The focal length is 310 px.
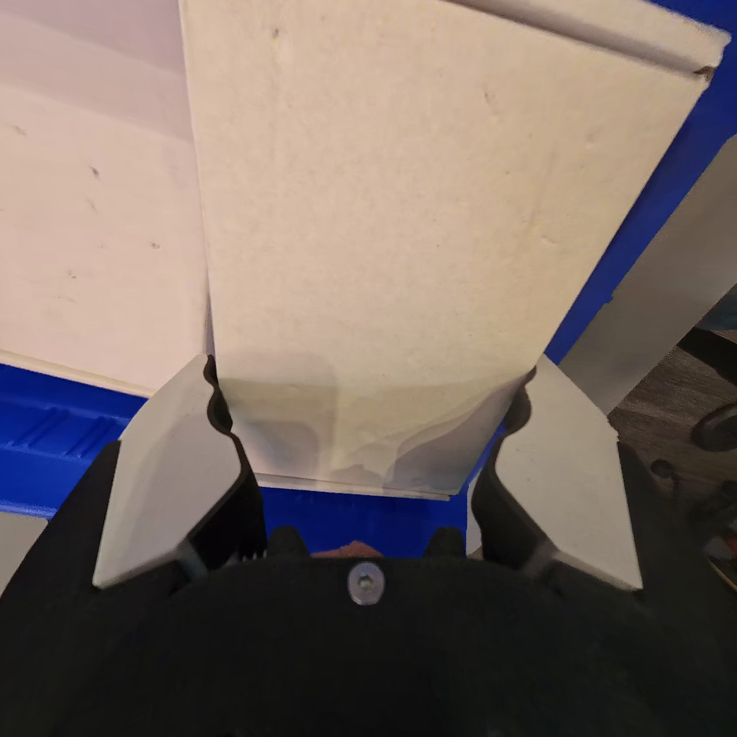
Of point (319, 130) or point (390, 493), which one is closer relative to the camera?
point (319, 130)

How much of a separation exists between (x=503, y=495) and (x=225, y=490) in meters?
0.060

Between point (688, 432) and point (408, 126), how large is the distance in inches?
65.38

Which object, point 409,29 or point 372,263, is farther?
point 372,263

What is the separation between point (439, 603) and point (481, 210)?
8.0 cm

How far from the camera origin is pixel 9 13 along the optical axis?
3.30 inches

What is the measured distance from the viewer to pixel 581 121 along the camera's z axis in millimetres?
64

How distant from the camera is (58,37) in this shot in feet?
0.284

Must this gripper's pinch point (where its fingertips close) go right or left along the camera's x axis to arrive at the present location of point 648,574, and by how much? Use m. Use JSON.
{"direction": "right", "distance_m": 0.048}

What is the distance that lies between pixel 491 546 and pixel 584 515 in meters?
0.021

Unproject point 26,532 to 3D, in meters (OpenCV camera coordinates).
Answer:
(-0.385, 0.185, 0.348)

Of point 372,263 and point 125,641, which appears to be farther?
point 372,263

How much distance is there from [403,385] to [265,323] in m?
0.049

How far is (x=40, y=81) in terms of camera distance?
9.1 centimetres

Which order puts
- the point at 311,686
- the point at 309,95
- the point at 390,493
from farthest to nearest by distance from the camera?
the point at 390,493 → the point at 309,95 → the point at 311,686

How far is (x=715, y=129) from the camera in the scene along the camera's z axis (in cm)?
9.9

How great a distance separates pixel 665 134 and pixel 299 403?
0.116m

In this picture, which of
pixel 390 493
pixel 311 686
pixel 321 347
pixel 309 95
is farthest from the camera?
pixel 390 493

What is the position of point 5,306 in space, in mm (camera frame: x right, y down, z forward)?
(-153, -26, 130)

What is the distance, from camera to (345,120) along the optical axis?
6.4 centimetres

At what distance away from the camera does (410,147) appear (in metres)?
0.067

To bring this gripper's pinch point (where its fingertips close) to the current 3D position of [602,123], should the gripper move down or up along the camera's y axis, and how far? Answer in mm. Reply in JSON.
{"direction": "up", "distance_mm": 40}

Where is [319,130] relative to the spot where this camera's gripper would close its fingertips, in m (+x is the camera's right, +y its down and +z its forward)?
(-0.010, -0.040, -0.078)

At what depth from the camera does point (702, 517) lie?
132.5 cm

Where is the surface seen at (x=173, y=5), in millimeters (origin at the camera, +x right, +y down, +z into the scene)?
(-52, -97, 83)

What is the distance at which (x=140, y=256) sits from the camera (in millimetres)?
119

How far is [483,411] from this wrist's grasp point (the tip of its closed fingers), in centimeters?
5.8
